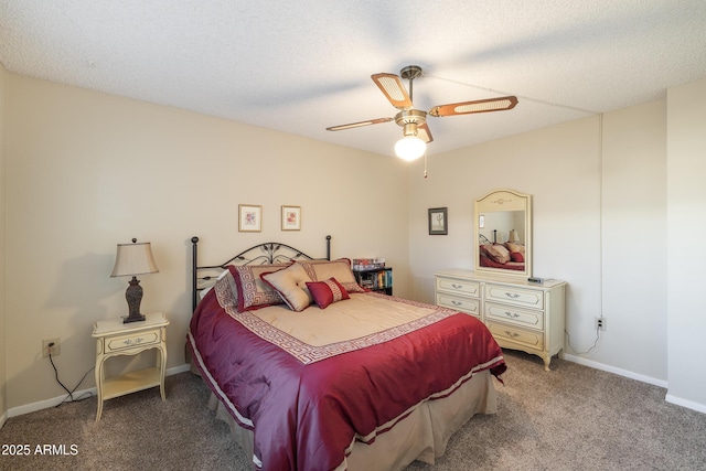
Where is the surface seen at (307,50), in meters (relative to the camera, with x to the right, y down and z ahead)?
(-0.29, -1.19, 1.95)

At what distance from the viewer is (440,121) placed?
10.5ft

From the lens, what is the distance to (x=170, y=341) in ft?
9.29

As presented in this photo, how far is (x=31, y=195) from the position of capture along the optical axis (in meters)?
2.26

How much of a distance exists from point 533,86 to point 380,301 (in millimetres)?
2198

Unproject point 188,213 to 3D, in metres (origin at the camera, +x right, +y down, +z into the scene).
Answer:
(-1.58, -0.21, 2.91)

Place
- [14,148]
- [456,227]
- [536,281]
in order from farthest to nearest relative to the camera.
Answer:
[456,227], [536,281], [14,148]

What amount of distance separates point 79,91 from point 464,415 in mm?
3835

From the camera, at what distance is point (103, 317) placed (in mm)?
2510

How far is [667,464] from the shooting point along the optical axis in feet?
5.77

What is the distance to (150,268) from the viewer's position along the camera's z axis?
238cm

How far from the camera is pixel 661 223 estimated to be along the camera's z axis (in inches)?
105

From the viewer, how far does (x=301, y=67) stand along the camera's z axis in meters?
2.15

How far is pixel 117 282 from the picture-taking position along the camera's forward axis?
2562 millimetres

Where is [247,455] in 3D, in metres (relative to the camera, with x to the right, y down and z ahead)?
(-0.61, 1.26, 1.75)

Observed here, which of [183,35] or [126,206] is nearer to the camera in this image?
[183,35]

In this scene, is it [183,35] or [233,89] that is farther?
[233,89]

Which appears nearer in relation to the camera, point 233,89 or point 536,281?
point 233,89

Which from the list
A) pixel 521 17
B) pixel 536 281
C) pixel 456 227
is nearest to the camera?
pixel 521 17

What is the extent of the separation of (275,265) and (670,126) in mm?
3552

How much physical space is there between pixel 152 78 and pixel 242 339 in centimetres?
207

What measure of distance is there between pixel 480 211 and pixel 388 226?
4.28 feet

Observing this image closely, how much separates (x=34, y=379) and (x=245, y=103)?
272 centimetres
